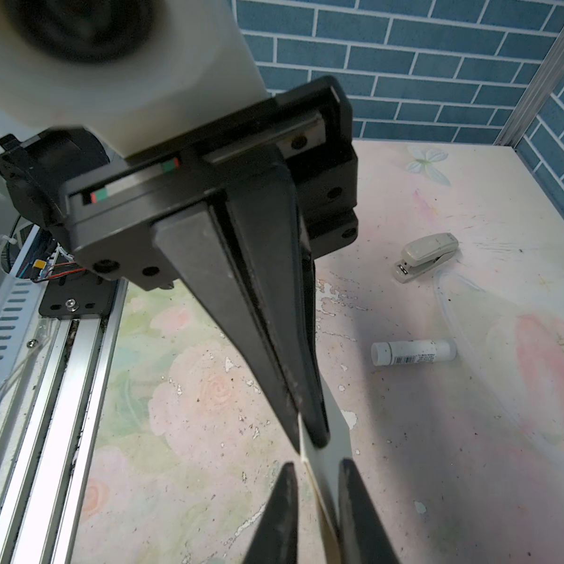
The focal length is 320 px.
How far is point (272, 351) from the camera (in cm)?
9.8
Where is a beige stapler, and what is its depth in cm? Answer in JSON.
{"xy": [426, 256], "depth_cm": 42.4}
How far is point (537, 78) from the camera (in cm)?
62.8
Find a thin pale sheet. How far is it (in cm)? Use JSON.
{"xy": [325, 461], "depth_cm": 10.0}
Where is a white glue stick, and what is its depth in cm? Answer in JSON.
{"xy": [414, 353], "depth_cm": 36.8}
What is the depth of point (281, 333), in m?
0.096
